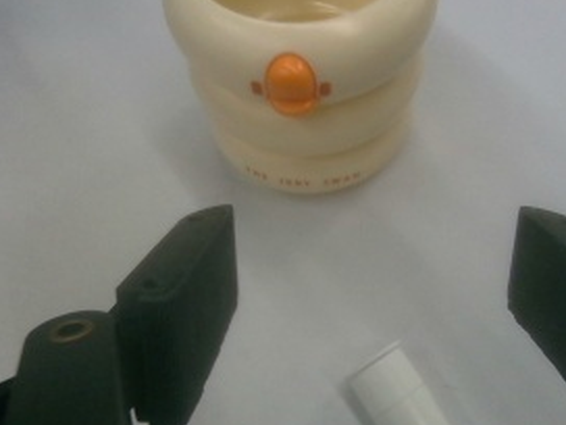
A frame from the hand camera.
Q: In terms of distance to the camera, which is greater: point (281,198) or point (198,286)?
A: point (281,198)
Q: Verify: point (161,132) has smaller depth from the camera than point (252,305).
A: No.
Q: In this picture, how far from the camera is point (539,144)? Give it in centimeters.
A: 23.0
Q: Point (527,257) or point (311,263): which one is nearer the camera?
A: point (527,257)
Q: Taking depth into account, what's the distance between point (527,257) and point (281,198)? Give it in centimeters.
A: 15.4
Q: Distance from point (539,144) to point (161,132)? Give it in centimeters.
A: 20.7
